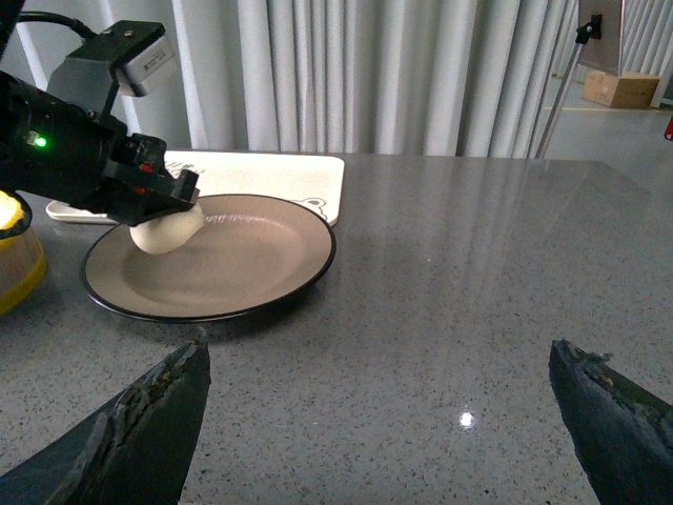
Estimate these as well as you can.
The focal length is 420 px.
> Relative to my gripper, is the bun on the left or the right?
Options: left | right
left
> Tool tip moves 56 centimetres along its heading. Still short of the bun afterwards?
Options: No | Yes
No
